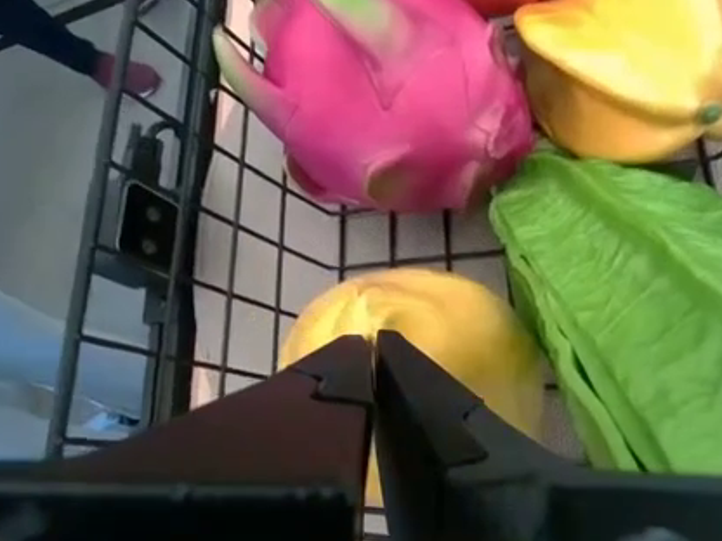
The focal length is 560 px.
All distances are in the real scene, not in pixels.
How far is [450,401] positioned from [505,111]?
0.491 feet

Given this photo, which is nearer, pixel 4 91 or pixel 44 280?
pixel 44 280

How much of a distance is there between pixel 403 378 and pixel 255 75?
0.153 m

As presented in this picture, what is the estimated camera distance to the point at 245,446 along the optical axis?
53mm

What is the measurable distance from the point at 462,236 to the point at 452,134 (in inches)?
2.71

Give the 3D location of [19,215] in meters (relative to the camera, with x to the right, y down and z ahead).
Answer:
(-1.094, -0.175, 1.680)

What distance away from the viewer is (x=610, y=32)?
0.191 meters

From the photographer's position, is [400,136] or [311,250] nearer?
[400,136]

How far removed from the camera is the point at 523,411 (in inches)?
5.97

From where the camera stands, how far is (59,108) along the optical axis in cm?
177.5

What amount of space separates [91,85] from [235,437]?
6.606ft

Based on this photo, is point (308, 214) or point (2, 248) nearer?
point (308, 214)

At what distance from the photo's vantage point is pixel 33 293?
155.0cm

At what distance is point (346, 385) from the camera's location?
3.08 inches

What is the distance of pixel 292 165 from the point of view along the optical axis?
0.225 meters

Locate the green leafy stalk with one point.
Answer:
(691, 323)

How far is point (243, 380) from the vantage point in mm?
266

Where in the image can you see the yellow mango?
[422, 342]

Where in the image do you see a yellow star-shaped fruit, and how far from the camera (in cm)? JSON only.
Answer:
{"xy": [630, 39], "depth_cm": 18.8}

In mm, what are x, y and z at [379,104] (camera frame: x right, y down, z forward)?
(6, -55, 186)

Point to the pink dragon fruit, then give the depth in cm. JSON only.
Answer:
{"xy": [387, 80], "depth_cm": 18.4}
